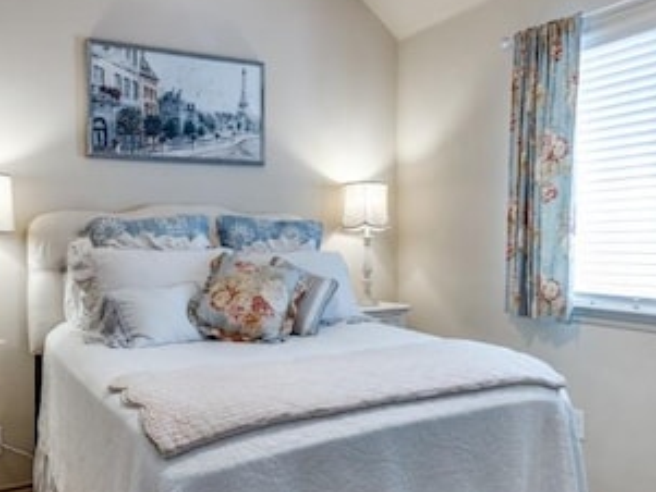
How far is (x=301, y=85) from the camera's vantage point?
4.05m

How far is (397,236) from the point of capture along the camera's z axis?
4336 millimetres

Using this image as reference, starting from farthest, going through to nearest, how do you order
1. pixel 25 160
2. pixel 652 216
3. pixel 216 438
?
1. pixel 25 160
2. pixel 652 216
3. pixel 216 438

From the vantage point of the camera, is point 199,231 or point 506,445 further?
point 199,231

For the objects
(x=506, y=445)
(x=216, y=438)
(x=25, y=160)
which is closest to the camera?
(x=216, y=438)

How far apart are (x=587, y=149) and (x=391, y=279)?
5.40 feet

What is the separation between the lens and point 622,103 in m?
2.92

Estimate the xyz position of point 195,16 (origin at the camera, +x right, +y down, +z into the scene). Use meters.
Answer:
(-0.73, -1.28, 3.71)

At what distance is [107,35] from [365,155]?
167cm

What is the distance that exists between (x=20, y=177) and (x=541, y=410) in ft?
8.66

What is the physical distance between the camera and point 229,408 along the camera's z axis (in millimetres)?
1674

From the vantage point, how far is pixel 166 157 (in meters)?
3.63

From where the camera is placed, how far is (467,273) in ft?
12.2

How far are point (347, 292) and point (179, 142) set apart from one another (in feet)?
4.16

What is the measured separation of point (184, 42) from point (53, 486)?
2332mm

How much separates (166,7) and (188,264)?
1518 millimetres

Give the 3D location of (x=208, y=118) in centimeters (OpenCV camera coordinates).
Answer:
(-66, -71, 372)

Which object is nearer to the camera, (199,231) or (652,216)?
(652,216)

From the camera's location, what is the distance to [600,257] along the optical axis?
9.99 feet

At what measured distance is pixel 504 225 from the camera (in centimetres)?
347

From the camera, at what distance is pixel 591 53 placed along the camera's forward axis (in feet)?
9.95

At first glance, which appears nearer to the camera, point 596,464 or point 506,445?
point 506,445

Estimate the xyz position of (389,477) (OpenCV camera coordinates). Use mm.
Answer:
(164, 613, 1744)
